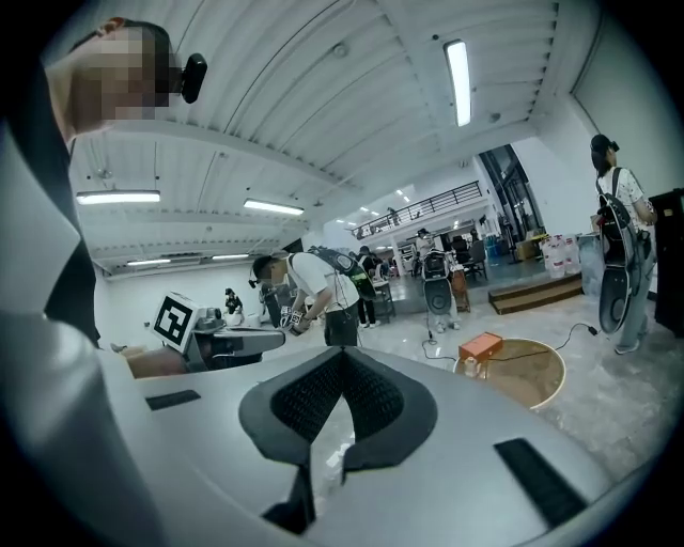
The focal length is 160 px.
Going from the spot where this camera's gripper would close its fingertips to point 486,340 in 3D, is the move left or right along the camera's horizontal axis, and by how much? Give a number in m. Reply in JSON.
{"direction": "right", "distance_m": 0.890}

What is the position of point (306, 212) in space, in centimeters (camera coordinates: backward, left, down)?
(-394.2, 92.1, -143.0)

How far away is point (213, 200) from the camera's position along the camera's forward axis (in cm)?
228.3

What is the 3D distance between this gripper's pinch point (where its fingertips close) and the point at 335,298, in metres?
1.176

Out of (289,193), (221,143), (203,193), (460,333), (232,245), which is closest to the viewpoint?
(221,143)

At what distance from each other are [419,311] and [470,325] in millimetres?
1293

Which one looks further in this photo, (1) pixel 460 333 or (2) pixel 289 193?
(2) pixel 289 193

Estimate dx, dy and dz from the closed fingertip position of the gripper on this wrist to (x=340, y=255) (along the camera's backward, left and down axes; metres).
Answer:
(-1.269, 0.009, -0.158)

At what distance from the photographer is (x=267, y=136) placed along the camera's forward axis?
4.915 feet

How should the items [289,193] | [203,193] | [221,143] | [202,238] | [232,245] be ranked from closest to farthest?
1. [221,143]
2. [203,193]
3. [289,193]
4. [202,238]
5. [232,245]

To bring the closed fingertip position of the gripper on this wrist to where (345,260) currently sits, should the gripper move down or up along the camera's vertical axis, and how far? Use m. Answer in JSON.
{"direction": "up", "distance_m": 0.122}

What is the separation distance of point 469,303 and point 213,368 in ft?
11.407

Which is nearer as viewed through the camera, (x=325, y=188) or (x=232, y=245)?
(x=325, y=188)

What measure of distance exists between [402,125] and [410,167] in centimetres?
114.7

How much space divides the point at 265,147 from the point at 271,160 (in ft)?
0.619

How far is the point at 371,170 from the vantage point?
109.22 inches

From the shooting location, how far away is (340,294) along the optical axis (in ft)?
4.238

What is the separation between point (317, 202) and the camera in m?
2.996

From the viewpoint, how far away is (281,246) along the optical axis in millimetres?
5185

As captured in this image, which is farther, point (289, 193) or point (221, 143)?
point (289, 193)

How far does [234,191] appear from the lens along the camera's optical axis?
2.307m

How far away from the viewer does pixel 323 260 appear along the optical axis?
1320mm

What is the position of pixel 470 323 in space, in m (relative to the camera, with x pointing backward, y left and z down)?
(-1.906, -1.857, 0.799)

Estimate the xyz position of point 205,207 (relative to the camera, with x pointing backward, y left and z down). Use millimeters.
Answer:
(-2385, 2555, -1129)

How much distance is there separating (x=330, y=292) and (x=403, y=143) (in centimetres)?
245.3

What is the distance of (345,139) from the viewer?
1.890m

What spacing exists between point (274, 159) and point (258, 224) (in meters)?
2.105
